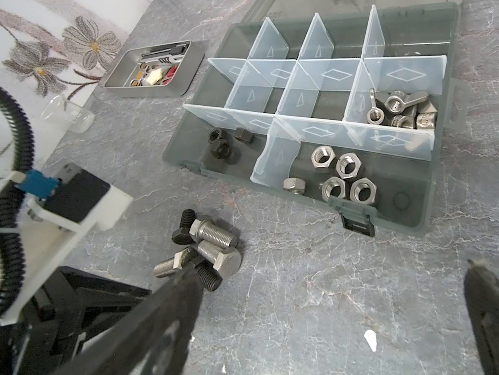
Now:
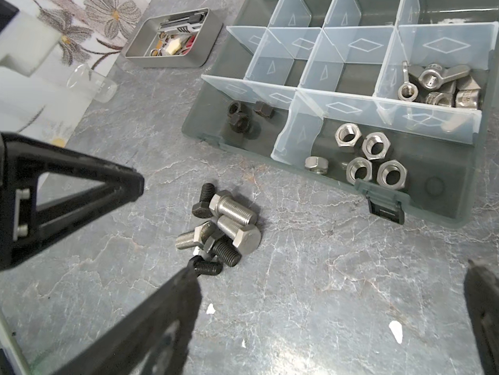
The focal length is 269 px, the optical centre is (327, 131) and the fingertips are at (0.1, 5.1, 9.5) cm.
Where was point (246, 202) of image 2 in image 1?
[227, 226]
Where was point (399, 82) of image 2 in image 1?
[367, 107]
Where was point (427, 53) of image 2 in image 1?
[392, 81]
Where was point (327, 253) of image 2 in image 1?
[306, 270]
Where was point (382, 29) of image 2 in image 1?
[350, 61]
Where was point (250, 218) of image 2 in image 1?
[230, 241]
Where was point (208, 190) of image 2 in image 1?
[188, 216]
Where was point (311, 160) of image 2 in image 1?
[289, 181]
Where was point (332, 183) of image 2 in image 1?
[308, 202]
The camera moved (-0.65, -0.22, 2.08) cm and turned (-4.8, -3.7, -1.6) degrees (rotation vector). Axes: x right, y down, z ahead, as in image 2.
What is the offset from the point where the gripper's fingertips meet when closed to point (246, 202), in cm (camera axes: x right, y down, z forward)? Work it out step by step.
Match in image 1: (227, 226)
Lens distortion: small
Corrected for the turn = (227, 226) rotated by (4.8, 3.7, 1.6) degrees = (246, 197)
Shift in y = 197 - 202 = -5 px, too small to triangulate
Depth ≈ 29.3 cm
Right of the camera ≈ -8.8 cm
Down from the camera ≈ 7.2 cm
Offset = (right, down, depth) - fingertips = (-8.8, 7.2, 29.3) - (0.1, 5.1, 9.5) = (-8.9, 2.1, 19.8) cm
Between the fingers? no
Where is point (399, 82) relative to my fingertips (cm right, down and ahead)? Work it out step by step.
Match in image 1: (367, 107)
Lens distortion: small
Corrected for the turn = (367, 107) rotated by (4.8, 3.7, 1.6) degrees = (386, 85)
Shift in x = 386 - 399 = -13 px
Pixels from centre = 386 - 327 = 59 px
Depth = (focal length × move right - pixels from centre × move ahead) / shift = (269 × (-0.65) - 59 × 2.08) / (-13) = (-174.85 - 122.72) / (-13) = -297.57 / (-13) = 22.9 cm
Right of the camera ≈ 6.1 cm
Down from the camera ≈ -3.9 cm
Offset = (right, down, depth) - fingertips = (6.1, -3.9, 22.9) - (0.1, 5.1, 9.5) = (6.0, -9.0, 13.4) cm
Between the fingers? no
